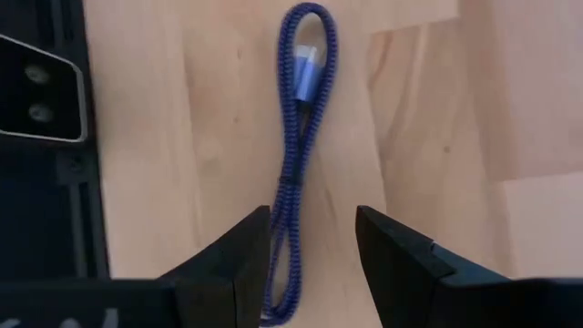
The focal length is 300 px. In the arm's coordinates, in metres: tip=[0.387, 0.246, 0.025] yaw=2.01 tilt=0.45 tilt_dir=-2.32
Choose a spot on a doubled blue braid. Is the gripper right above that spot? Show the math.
Doubled blue braid: pixel (301, 137)
Going straight down, the gripper lands at: (324, 208)
Error right in the picture ≈ -0.011 m
Error up in the picture ≈ 0.034 m
Picture right, in the arm's axes = (cos(yaw), sin(yaw)) = (cos(2.01), sin(2.01)) = (-0.425, 0.905)
Picture up, in the arm's axes = (-sin(yaw), cos(yaw)) = (-0.905, -0.425)
Move = error right × picture right + error up × picture up = -0.011 × (-0.425, 0.905) + 0.034 × (-0.905, -0.425) = (-0.026, -0.024) m
Target = tip + move = (0.387, 0.246) + (-0.026, -0.024) = (0.361, 0.222) m
Distance to move = √((-0.026)² + (-0.024)²) = 0.035 m
Lined up (within 0.02 m)? 0.035 ≥ 0.02, so no
